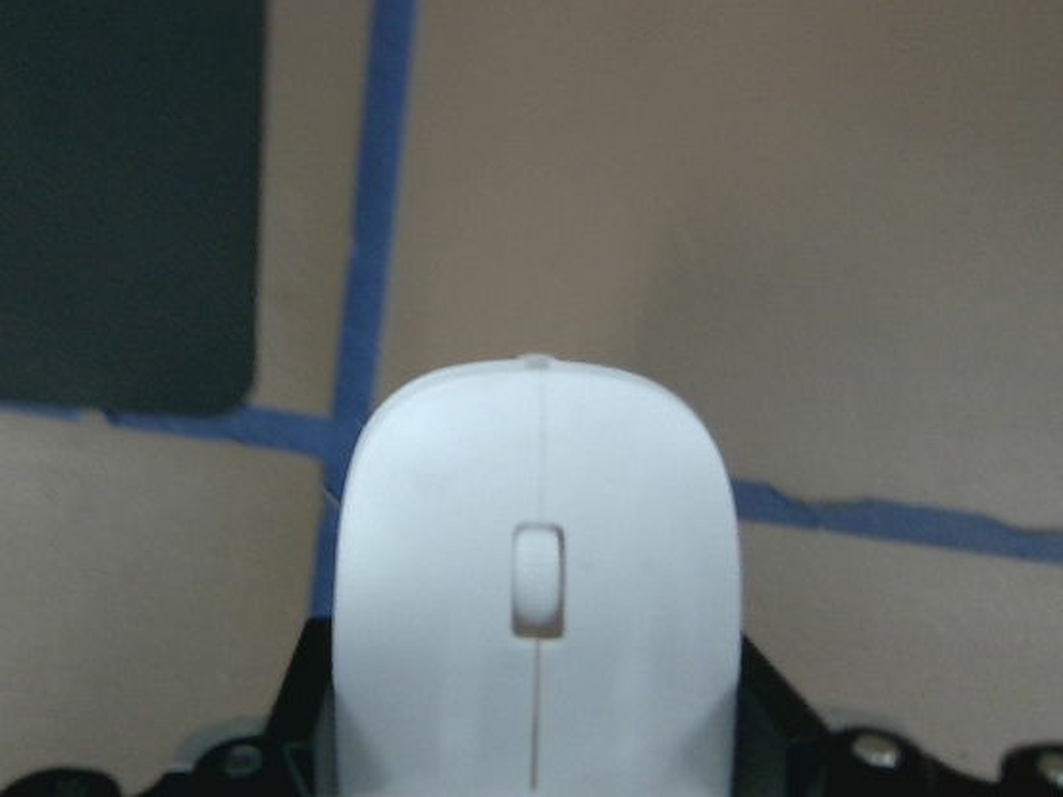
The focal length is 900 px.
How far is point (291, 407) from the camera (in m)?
0.217
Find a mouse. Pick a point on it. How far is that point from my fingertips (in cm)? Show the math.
Where the fingertips would meet: pixel (516, 657), depth ≈ 16.0 cm
Mouse: pixel (538, 613), depth ≈ 13.2 cm
Forward = object depth - fingertip depth = 13.2 - 16.0 = -2.8 cm
Right of the fingertips ≈ 0.1 cm
Down from the fingertips ≈ -1.7 cm
Distance = sqrt(forward^2 + right^2 + down^2) = sqrt((-2.8)^2 + 0.1^2 + (-1.7)^2) = 3.3 cm
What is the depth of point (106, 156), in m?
0.205
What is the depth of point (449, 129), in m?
0.205
